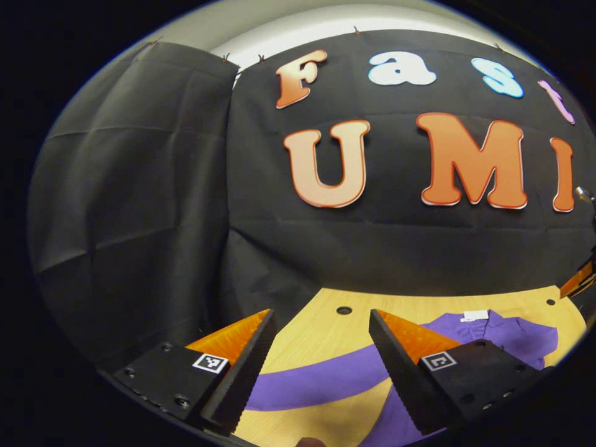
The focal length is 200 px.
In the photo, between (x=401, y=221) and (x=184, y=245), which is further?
(x=184, y=245)

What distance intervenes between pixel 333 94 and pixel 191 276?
0.980 meters

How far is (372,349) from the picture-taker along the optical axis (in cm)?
39.2

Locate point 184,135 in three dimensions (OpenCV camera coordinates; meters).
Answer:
(-0.480, -0.405, 0.645)

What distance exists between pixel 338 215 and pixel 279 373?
0.600m

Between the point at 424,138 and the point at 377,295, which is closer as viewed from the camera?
the point at 424,138

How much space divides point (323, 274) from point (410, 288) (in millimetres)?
375

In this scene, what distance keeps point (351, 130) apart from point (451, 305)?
79.3 cm

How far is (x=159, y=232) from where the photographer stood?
0.607 meters

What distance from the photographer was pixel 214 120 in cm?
75.3

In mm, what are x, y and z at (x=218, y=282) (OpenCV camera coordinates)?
(-389, 312, 862)

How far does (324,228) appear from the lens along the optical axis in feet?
2.463

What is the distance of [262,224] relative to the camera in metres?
0.878

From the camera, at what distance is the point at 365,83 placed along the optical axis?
52.1 cm

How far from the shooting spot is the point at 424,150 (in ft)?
1.557

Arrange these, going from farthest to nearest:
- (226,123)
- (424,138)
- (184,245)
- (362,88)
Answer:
1. (226,123)
2. (184,245)
3. (362,88)
4. (424,138)

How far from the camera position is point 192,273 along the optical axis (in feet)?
2.321

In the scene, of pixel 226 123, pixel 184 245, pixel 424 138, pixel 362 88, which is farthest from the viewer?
pixel 226 123

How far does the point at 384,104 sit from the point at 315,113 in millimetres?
264

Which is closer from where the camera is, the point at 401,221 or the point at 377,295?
the point at 401,221

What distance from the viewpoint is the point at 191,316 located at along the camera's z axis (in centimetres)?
66.3

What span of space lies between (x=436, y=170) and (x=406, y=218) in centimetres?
20.1

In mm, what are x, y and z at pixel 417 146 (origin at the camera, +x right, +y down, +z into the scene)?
(356, -274, 484)
